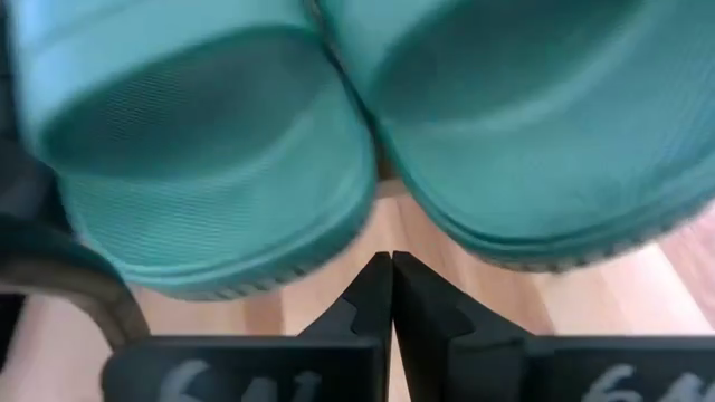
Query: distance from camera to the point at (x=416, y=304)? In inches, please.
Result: 2.9 inches
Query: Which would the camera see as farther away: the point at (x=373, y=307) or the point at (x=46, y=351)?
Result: The point at (x=46, y=351)
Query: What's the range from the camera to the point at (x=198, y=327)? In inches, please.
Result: 10.4 inches
